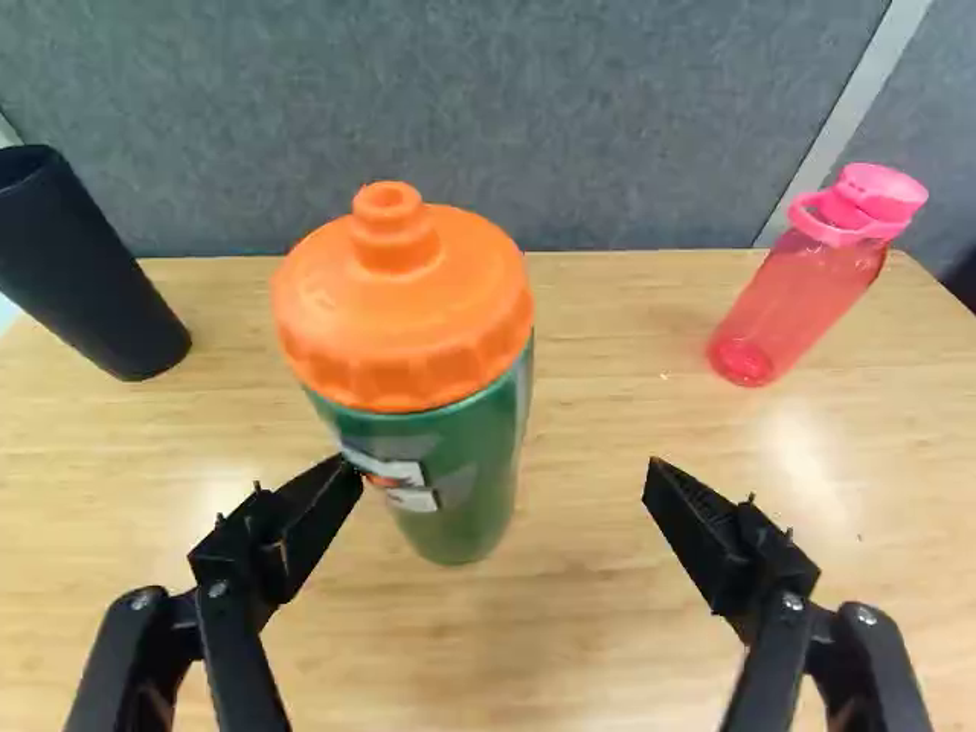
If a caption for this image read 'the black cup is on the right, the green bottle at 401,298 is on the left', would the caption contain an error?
yes
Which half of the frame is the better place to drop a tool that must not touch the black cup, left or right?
right
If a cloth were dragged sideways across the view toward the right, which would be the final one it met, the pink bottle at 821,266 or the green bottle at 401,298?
the pink bottle
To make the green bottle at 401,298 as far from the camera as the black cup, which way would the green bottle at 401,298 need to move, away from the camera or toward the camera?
away from the camera
